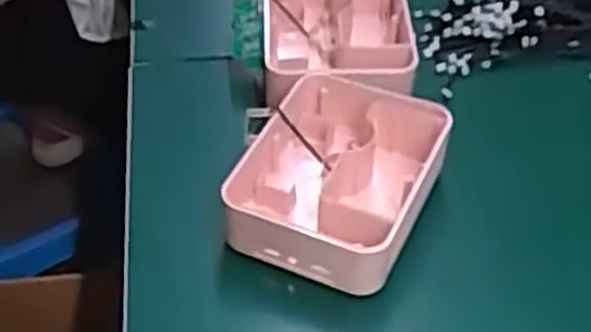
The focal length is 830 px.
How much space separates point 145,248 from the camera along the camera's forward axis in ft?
1.648

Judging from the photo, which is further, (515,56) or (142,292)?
(515,56)

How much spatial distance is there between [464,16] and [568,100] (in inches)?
3.89

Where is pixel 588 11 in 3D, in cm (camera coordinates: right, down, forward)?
(20.9, -11.0, 63.3)

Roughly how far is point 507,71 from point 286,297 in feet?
0.800

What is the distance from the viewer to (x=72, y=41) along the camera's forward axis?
0.951 metres

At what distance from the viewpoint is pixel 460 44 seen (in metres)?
0.617

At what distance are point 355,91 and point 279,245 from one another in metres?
0.115

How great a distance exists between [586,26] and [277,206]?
0.923ft

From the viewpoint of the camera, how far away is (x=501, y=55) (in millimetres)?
611

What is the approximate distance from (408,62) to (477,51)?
8.6 centimetres

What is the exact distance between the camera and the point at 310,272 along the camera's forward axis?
0.460 metres

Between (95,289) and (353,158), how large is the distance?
0.561 metres

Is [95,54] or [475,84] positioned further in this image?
[95,54]

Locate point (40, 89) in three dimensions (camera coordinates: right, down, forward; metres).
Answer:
(-0.315, -0.096, 1.002)

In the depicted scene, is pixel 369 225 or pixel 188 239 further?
pixel 188 239

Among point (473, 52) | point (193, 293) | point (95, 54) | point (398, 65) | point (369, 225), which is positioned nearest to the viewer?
point (369, 225)

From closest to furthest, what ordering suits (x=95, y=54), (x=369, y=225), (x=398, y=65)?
1. (x=369, y=225)
2. (x=398, y=65)
3. (x=95, y=54)

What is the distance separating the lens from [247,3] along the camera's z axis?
591 millimetres

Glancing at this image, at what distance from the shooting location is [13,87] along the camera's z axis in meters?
1.005

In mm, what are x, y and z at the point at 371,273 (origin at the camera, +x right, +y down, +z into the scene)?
(40, 57, 441)

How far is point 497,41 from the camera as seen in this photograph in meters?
0.617

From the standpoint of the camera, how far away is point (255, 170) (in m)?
0.496
